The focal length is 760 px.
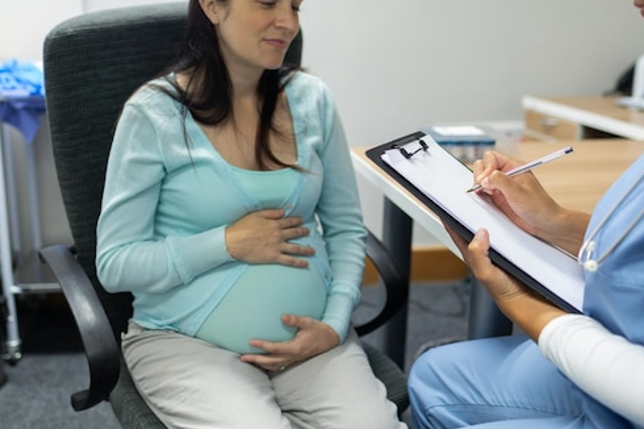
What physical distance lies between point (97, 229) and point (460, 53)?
1.73 m

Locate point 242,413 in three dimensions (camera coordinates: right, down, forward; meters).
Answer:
(-0.11, 0.29, 1.10)

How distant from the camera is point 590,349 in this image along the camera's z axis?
0.81 m

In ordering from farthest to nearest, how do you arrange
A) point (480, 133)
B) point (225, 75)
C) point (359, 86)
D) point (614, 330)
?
point (359, 86) → point (480, 133) → point (225, 75) → point (614, 330)

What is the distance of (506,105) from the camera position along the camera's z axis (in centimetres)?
274

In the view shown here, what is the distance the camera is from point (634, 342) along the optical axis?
81 centimetres

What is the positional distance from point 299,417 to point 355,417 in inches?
3.8

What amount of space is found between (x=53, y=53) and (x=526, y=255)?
845mm

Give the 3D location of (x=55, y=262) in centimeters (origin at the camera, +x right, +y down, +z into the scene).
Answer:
(-44, 8, 125)

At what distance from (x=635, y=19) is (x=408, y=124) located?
904 mm

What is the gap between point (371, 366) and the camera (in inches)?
52.6

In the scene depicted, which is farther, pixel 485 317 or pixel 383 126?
pixel 383 126

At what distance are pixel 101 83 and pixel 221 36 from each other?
228mm

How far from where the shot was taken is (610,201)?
2.97 feet

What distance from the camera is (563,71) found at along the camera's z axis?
2.74 metres

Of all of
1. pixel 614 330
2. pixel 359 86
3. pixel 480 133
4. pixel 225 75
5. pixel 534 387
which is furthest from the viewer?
pixel 359 86

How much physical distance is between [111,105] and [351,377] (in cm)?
63

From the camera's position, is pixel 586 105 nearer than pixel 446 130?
No

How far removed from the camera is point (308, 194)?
1319 millimetres

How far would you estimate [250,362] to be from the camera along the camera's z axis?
3.97 ft

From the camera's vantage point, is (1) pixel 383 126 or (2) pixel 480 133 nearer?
(2) pixel 480 133

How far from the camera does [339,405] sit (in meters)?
1.17

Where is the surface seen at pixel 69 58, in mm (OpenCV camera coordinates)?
(-435, -268, 1292)
